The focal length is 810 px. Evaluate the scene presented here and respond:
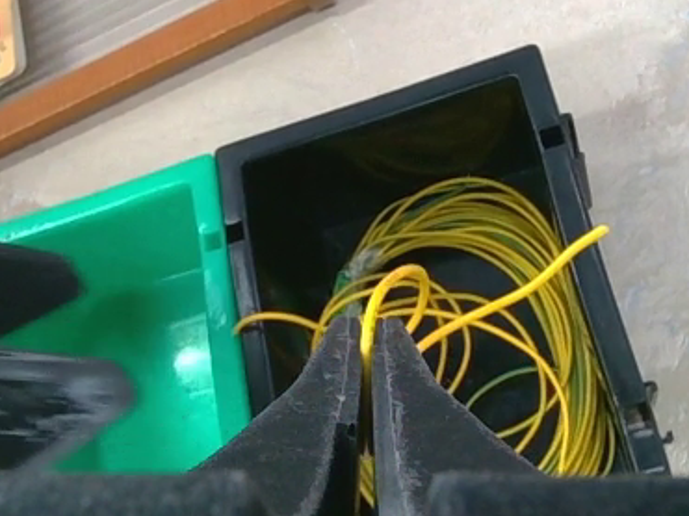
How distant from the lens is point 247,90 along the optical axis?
0.397 metres

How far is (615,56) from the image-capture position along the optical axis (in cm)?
33.6

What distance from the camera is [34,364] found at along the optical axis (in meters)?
0.175

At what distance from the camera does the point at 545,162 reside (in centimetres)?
25.1

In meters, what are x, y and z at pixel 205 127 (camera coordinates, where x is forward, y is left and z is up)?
(0.400, 0.068, 0.065)

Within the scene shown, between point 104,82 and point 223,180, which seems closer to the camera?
point 223,180

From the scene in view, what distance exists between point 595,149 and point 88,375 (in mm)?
229

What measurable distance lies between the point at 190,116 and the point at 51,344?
0.129 meters

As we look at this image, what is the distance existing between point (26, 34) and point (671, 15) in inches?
12.92

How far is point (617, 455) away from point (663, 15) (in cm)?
18.4

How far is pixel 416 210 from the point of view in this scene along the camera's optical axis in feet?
1.087

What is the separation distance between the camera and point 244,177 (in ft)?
0.943

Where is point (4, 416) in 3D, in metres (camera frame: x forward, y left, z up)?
(0.174, 0.072, -0.034)

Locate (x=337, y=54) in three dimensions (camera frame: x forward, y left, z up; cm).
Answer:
(38.5, 0.3, 9.7)

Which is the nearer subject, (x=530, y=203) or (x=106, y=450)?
(x=530, y=203)

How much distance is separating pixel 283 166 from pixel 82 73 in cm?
16.5

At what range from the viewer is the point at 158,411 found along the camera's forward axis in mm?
361

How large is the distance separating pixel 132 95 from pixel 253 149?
0.161m

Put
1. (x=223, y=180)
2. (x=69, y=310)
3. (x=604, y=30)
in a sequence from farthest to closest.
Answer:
1. (x=69, y=310)
2. (x=604, y=30)
3. (x=223, y=180)

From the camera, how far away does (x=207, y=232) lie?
11.33 inches

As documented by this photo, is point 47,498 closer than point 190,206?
Yes

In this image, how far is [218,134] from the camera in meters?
0.396

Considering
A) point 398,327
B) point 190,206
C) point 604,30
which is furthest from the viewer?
point 604,30
